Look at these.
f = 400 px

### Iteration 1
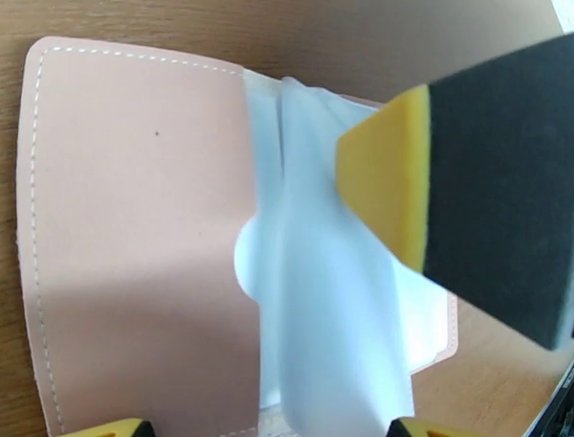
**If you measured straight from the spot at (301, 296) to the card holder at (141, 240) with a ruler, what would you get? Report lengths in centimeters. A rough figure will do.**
~5 centimeters.

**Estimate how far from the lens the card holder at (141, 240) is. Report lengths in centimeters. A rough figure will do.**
~9 centimeters.


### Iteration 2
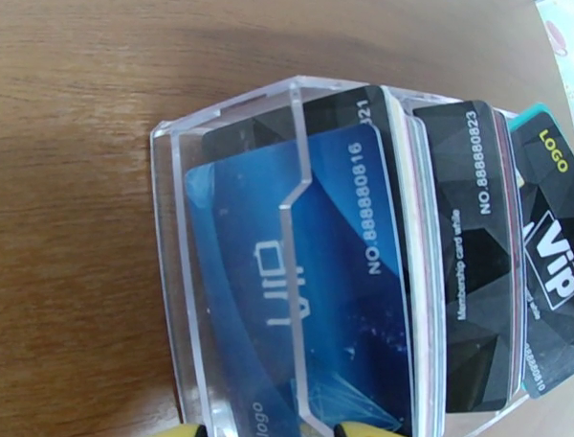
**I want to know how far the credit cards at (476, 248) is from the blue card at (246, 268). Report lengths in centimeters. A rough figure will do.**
~5 centimeters.

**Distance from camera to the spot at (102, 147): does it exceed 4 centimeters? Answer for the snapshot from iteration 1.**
Yes.


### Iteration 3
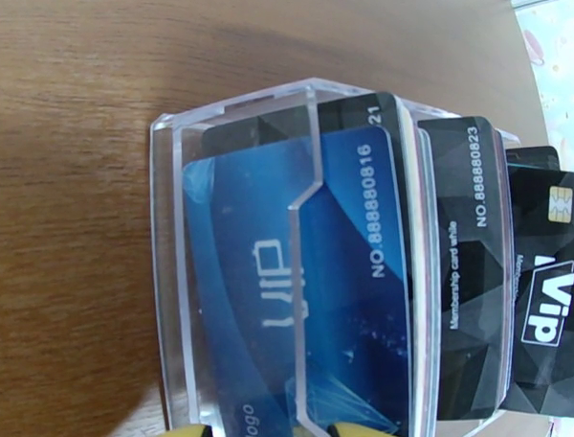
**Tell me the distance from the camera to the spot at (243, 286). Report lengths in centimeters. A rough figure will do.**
~9 centimeters.


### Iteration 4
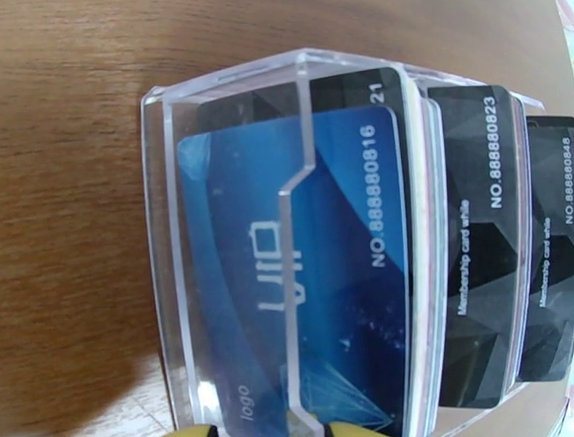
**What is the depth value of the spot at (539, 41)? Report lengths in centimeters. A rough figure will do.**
~29 centimeters.

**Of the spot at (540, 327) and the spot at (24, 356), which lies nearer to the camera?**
The spot at (24, 356).


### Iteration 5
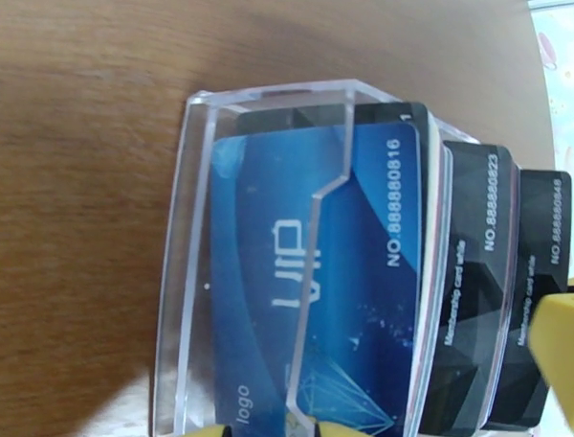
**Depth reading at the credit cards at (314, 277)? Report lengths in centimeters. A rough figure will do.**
~8 centimeters.

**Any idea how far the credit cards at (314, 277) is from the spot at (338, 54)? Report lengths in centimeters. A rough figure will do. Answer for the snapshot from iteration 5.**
~10 centimeters.

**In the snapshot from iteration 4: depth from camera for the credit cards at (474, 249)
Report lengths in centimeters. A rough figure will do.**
~8 centimeters.

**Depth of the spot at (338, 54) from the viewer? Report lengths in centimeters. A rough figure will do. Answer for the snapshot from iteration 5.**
~15 centimeters.

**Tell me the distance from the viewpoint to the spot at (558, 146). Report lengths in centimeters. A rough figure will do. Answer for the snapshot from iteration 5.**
~49 centimeters.

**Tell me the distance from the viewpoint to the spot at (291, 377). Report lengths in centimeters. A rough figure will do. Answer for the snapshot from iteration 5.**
~9 centimeters.

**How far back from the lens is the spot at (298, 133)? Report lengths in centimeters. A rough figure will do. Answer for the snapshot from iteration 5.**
~9 centimeters.

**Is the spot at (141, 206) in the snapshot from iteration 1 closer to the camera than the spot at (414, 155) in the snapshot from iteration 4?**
No.

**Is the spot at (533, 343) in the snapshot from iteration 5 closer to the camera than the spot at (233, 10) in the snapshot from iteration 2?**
Yes.

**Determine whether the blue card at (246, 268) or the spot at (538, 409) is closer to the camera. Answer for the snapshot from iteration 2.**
The blue card at (246, 268).

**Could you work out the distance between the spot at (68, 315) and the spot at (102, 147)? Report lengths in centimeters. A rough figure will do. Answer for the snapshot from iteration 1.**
~4 centimeters.

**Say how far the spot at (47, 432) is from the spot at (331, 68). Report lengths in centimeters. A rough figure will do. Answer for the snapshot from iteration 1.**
~14 centimeters.

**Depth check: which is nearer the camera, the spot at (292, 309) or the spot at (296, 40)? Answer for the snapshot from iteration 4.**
The spot at (292, 309).

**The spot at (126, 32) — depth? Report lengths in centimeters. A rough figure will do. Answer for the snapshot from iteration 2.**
~11 centimeters.

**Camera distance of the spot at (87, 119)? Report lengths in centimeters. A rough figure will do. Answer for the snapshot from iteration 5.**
~9 centimeters.

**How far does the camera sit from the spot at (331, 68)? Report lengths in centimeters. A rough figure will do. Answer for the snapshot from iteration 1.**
~14 centimeters.

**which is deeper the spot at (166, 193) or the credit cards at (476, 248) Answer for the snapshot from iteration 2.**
The spot at (166, 193).

